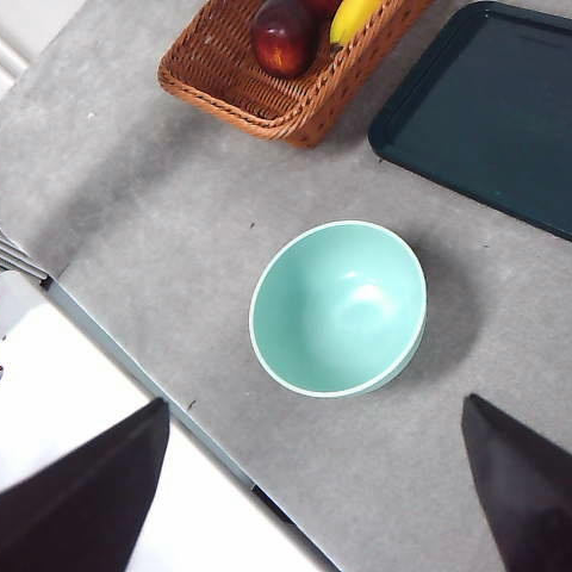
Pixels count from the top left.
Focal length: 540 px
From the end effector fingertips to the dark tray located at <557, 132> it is 13 inches.
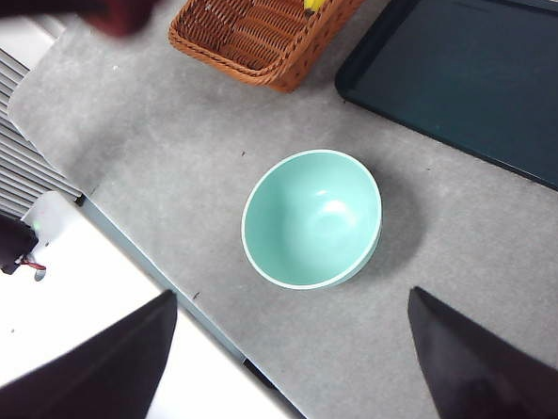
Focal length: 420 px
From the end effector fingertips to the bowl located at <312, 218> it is 11 inches.
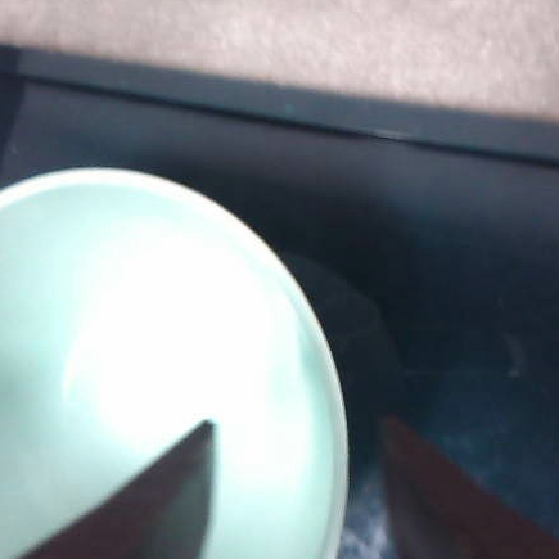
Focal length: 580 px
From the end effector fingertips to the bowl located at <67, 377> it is 4 inches.
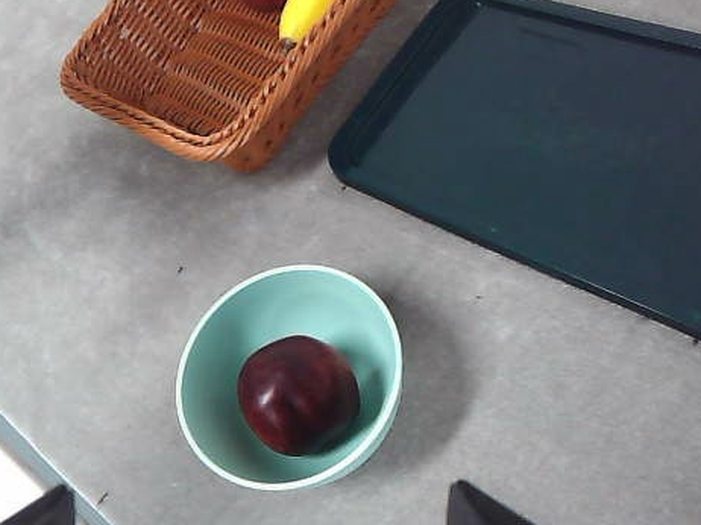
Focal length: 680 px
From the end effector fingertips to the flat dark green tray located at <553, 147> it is 13 inches.
